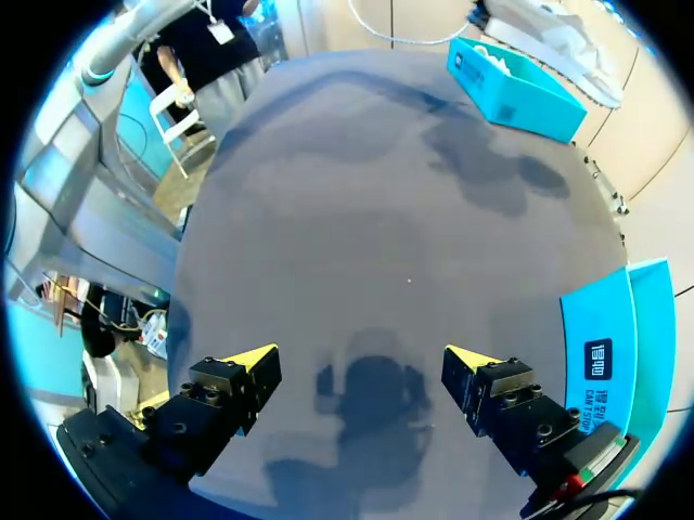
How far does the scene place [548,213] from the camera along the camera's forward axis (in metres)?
0.305

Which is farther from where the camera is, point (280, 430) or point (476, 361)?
point (280, 430)

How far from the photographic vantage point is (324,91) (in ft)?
1.521

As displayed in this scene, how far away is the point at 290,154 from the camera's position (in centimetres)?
37.9

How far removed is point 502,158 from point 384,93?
320mm

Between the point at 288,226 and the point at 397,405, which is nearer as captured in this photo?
the point at 397,405

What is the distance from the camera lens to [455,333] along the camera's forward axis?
257 mm

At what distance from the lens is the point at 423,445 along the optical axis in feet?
0.690

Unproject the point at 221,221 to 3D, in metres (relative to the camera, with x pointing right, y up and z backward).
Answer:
(-0.244, 0.079, -0.338)

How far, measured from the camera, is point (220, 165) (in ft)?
1.288

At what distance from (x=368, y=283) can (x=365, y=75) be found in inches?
24.11

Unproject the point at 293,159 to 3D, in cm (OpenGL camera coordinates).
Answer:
(-12.6, 19.6, -37.2)

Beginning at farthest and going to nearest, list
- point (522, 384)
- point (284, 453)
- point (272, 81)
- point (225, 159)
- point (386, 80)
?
point (272, 81), point (386, 80), point (225, 159), point (284, 453), point (522, 384)

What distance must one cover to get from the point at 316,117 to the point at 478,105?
0.399 m

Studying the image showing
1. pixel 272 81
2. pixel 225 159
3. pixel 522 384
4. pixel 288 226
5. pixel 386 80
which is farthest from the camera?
pixel 272 81

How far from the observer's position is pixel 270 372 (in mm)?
98

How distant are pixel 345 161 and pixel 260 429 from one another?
0.432m

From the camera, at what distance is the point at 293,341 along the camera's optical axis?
266 millimetres

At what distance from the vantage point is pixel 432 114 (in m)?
0.402

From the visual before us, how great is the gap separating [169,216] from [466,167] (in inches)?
81.41

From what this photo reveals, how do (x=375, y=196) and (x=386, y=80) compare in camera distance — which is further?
(x=386, y=80)

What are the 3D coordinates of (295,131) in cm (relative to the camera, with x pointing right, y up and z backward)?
(-14.0, 28.3, -40.4)

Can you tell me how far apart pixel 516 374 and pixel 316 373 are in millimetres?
236
